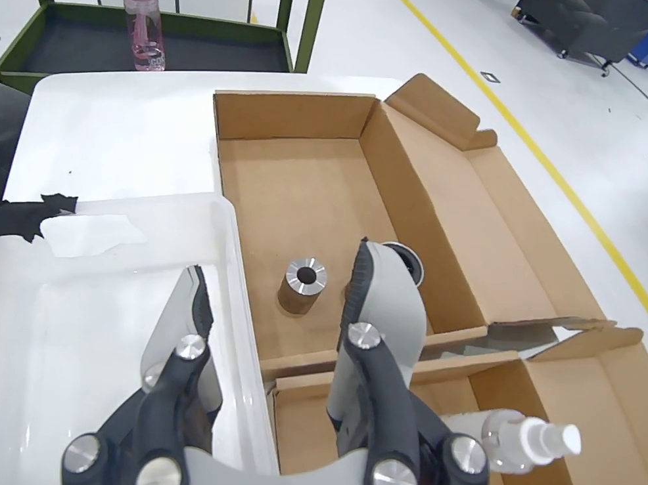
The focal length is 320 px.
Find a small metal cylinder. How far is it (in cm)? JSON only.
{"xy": [304, 287], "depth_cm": 27.8}
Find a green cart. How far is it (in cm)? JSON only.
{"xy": [312, 25], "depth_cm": 57.9}
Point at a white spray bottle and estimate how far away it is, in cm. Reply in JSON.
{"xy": [512, 442], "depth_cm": 18.1}
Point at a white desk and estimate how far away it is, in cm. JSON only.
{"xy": [110, 98], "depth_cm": 43.2}
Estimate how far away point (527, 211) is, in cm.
45.3
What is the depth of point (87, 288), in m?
0.305
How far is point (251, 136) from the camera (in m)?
0.421
